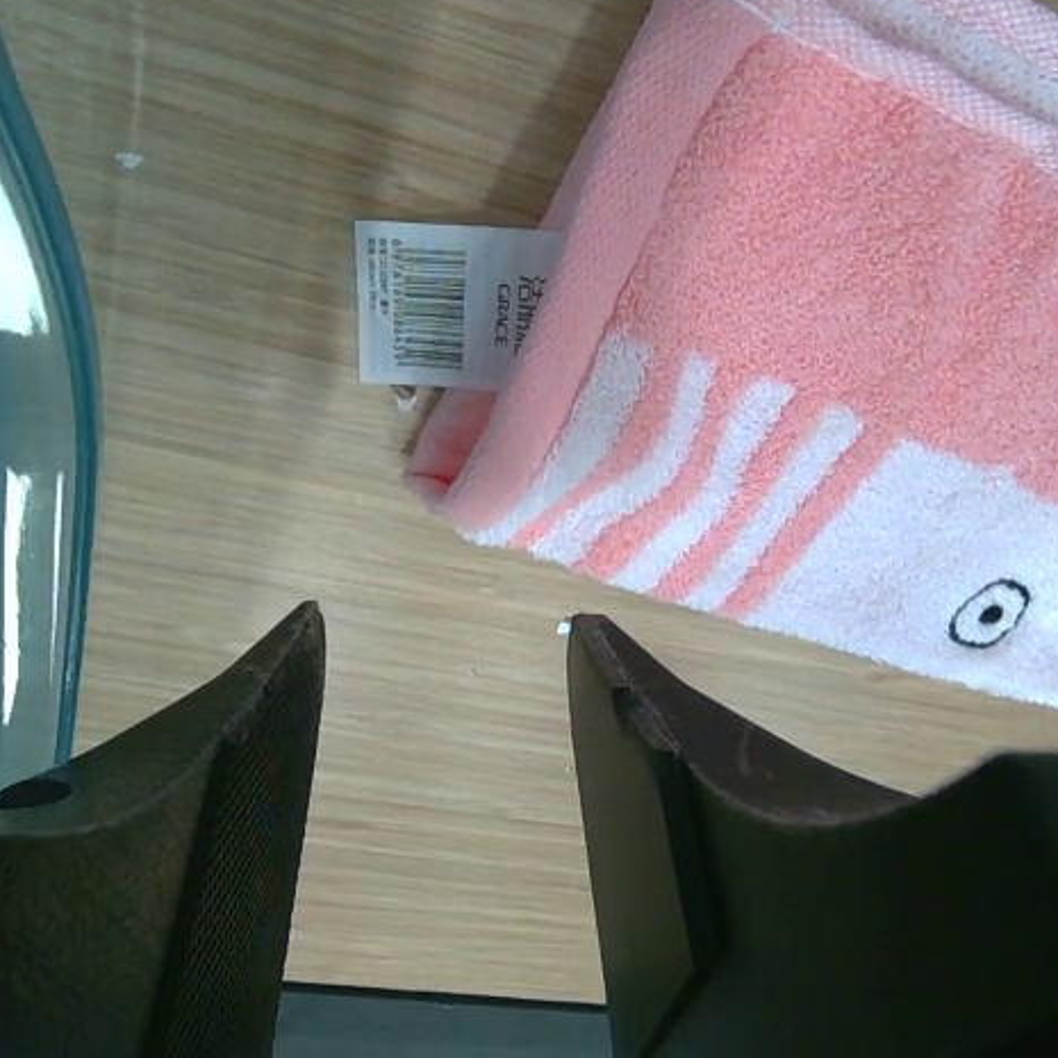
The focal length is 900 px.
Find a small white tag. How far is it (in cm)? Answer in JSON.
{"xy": [449, 294], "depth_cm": 16.1}
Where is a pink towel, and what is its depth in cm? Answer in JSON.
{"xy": [852, 392], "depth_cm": 17.9}
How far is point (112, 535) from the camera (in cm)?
19.3
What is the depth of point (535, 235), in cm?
15.5
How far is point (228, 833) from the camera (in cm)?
8.4
